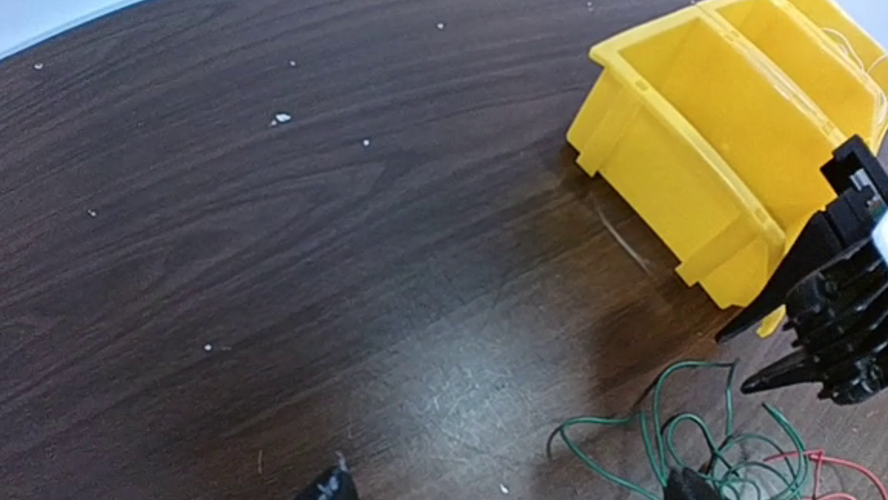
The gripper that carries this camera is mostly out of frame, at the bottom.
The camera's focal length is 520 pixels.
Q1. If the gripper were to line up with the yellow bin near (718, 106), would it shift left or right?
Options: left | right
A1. right

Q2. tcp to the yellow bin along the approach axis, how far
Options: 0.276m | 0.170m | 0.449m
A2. 0.276m

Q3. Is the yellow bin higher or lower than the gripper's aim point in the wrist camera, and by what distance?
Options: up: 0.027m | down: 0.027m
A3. up: 0.027m

